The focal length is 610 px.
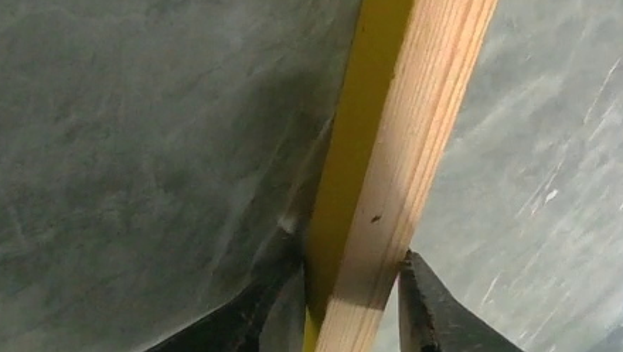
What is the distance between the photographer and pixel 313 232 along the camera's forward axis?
14.1 centimetres

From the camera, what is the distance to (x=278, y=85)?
0.114 m

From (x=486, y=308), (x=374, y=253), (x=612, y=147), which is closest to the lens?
(x=374, y=253)

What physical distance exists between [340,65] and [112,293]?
6.2cm

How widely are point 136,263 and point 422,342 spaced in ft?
0.190

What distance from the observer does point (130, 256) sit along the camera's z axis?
0.117 m

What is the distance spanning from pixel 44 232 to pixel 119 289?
0.023 metres

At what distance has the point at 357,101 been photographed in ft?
0.392

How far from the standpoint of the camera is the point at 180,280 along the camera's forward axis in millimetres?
130

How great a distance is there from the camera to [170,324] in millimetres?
137

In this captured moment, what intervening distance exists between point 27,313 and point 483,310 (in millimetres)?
210

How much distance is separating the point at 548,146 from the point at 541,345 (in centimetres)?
24.6

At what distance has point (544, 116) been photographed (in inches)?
7.59

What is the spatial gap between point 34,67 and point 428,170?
0.247 feet

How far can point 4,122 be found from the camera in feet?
0.287

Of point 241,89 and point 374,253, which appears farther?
point 374,253

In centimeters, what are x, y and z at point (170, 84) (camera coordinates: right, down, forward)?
(-2.2, -1.5, 10.0)

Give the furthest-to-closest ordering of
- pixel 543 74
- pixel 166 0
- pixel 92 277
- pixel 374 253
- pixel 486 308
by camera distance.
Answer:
pixel 486 308 > pixel 543 74 > pixel 374 253 > pixel 92 277 > pixel 166 0

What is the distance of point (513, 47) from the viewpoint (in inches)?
6.16

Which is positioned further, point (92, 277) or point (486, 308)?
point (486, 308)

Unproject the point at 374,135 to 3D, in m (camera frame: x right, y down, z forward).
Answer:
(0.012, -0.008, 0.117)

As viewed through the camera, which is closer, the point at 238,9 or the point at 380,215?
the point at 238,9

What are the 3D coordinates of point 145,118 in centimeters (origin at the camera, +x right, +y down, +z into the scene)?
(-2.6, -0.9, 10.1)
